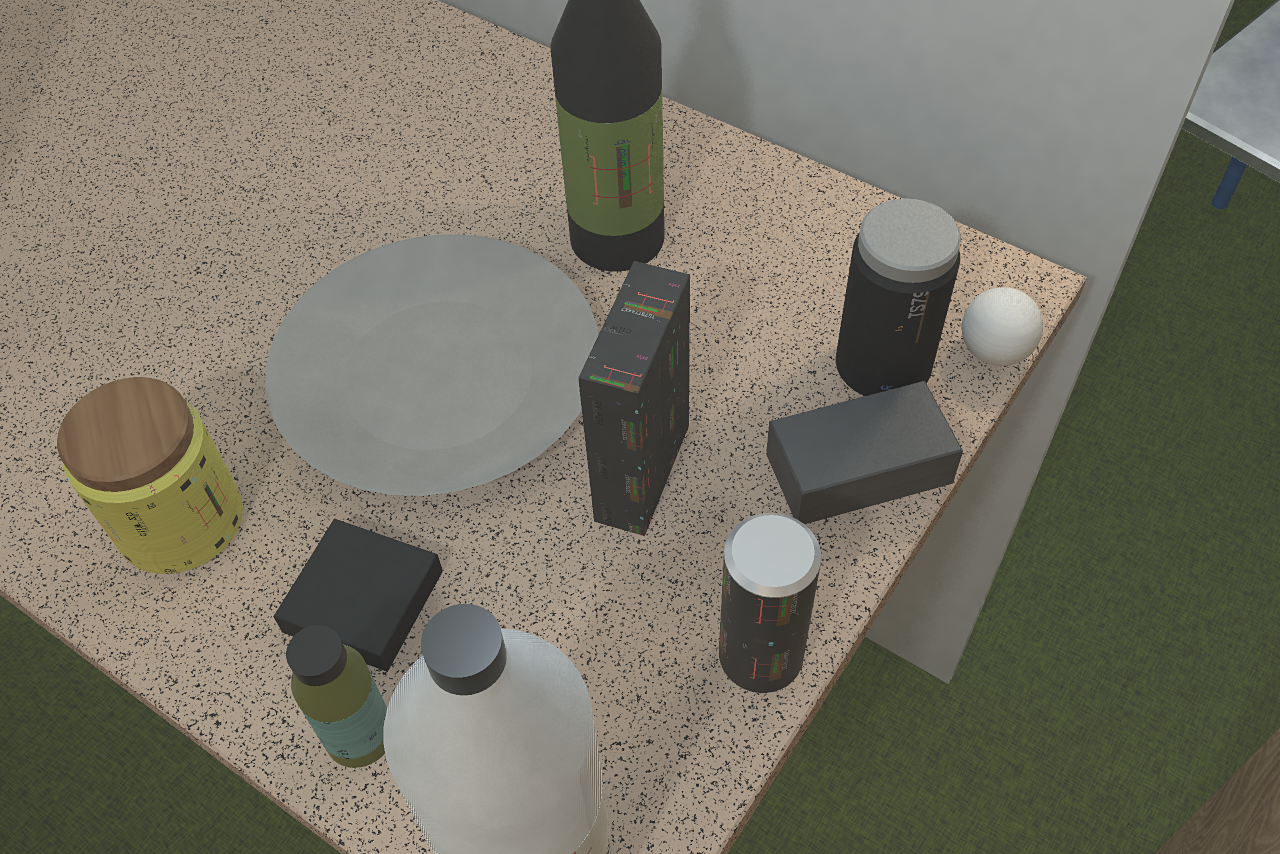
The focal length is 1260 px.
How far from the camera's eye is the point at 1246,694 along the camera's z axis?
1.731 meters

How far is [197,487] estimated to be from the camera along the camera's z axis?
792mm

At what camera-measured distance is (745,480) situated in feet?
2.863

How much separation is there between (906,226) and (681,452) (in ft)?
0.716

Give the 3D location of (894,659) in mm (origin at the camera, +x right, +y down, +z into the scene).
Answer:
(359, 328, 1776)

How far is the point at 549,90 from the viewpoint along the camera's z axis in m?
1.118

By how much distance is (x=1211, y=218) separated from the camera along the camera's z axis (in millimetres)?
2255

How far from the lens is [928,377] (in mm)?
905

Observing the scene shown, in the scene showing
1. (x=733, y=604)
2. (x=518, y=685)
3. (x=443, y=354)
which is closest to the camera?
(x=518, y=685)

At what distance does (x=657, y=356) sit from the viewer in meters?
0.742

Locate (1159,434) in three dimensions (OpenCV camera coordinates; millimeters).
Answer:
(820, 12, 1986)

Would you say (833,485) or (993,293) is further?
(993,293)

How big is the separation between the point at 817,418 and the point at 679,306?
145mm

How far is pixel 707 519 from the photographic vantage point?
2.805ft

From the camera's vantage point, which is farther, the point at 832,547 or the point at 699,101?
the point at 699,101

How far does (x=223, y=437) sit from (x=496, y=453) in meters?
0.203

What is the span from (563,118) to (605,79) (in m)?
0.059
